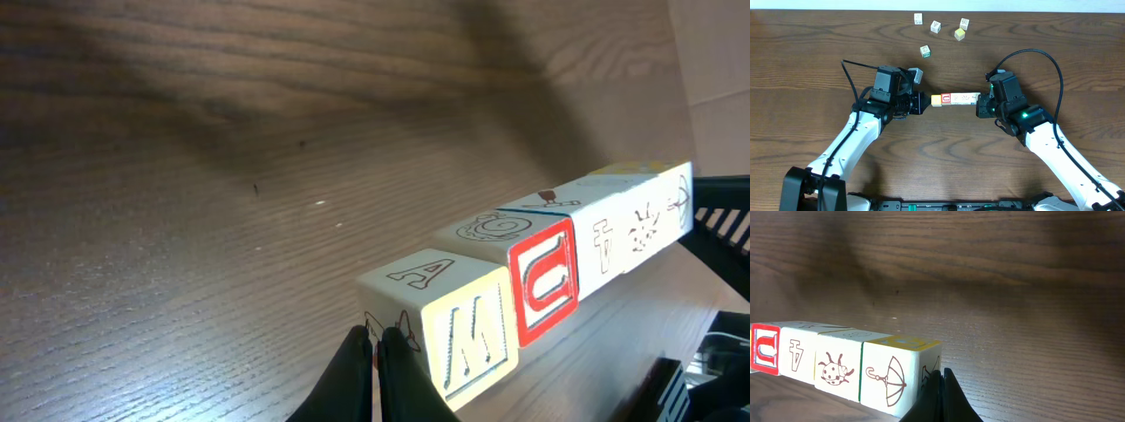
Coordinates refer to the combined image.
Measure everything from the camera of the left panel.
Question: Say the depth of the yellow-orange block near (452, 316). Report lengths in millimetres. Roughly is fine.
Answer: 88

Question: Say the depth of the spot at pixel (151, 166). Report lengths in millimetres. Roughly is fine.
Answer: 177

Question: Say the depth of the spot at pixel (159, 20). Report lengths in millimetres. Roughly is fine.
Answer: 184

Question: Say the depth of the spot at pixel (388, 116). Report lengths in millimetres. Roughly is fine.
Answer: 267

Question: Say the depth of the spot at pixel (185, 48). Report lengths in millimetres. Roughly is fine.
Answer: 190

